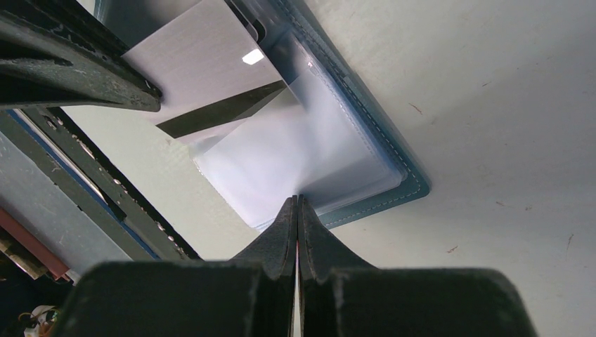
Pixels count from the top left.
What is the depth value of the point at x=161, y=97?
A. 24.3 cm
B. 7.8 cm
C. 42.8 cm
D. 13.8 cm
D. 13.8 cm

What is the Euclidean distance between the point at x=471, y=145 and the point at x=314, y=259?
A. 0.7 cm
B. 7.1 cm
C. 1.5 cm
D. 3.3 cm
B. 7.1 cm

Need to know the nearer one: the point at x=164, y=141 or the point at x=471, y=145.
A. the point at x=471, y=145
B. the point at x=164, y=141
A. the point at x=471, y=145

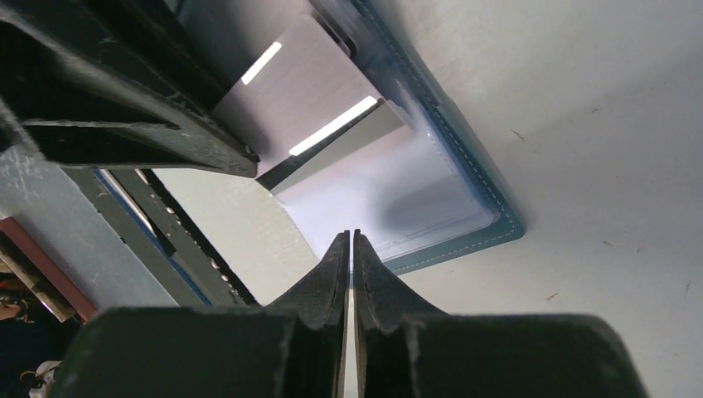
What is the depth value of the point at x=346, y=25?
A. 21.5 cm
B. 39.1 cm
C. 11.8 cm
C. 11.8 cm

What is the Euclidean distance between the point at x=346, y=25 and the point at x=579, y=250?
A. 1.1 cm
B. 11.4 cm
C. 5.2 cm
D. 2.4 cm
B. 11.4 cm

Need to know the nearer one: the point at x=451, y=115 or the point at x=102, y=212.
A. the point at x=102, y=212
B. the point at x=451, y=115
B. the point at x=451, y=115

